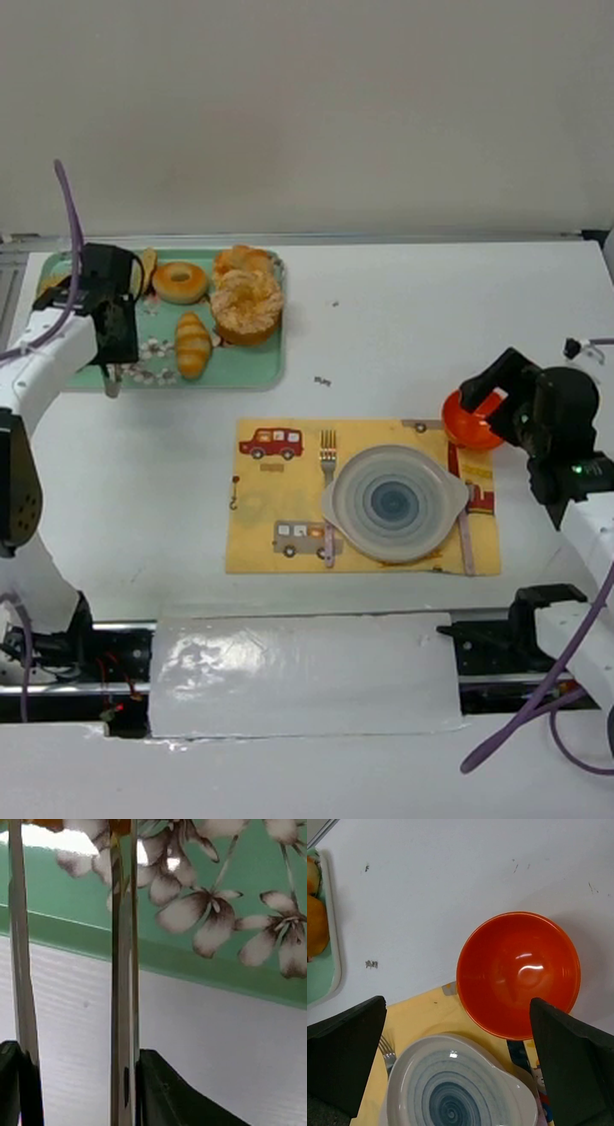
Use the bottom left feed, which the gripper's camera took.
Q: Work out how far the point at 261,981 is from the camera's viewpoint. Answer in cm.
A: 24.0cm
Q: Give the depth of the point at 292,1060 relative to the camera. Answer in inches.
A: 9.9in
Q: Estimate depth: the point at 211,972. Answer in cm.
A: 24.1cm
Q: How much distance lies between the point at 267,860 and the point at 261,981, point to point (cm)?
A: 5.5cm
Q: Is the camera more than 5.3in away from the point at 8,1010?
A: yes
